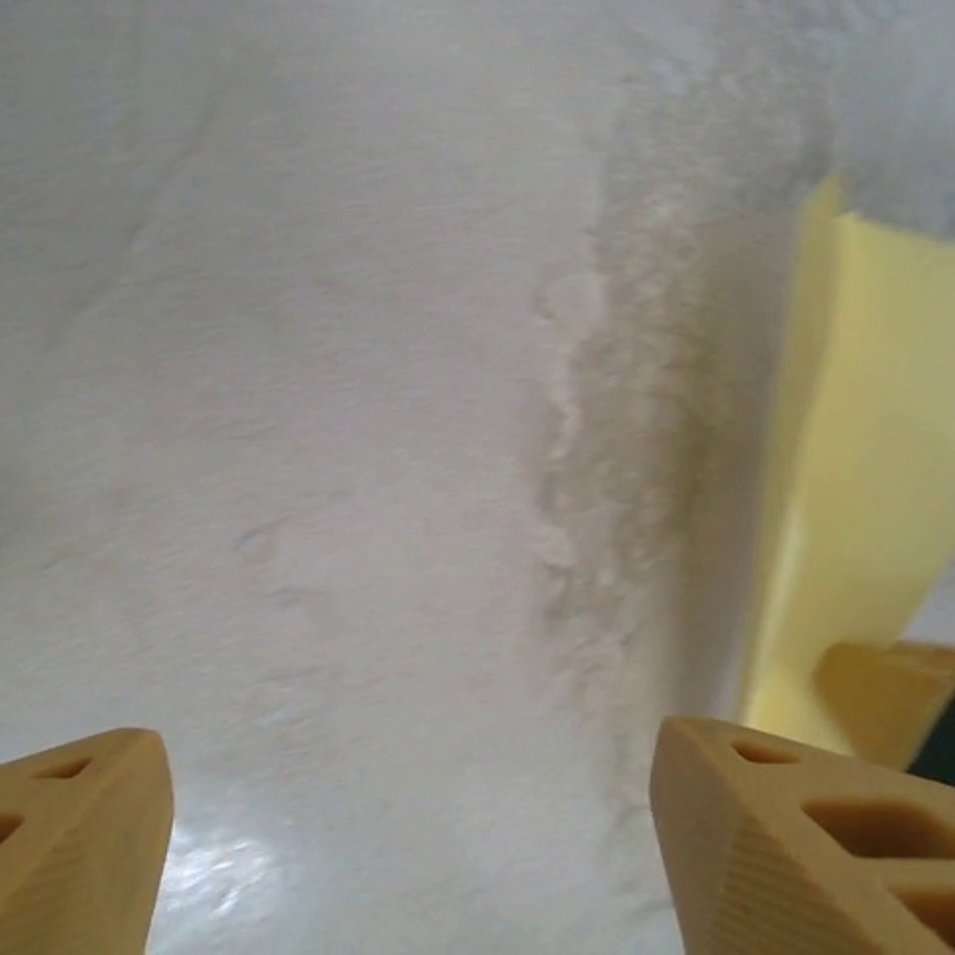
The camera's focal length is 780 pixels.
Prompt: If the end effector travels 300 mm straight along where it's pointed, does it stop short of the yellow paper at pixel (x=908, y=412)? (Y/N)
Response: N

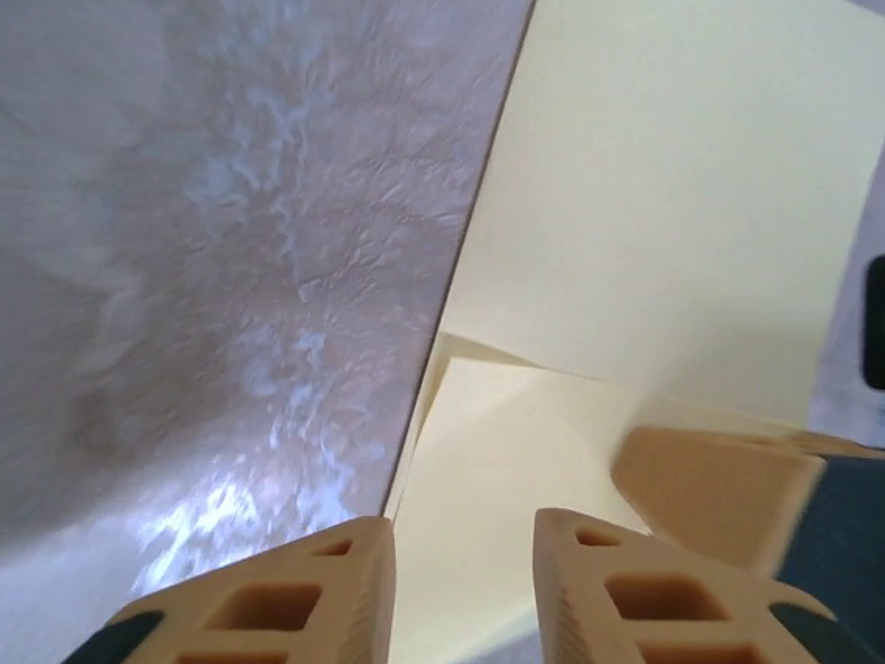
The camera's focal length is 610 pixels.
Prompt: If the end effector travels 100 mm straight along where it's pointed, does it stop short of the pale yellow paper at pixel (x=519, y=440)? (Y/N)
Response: N

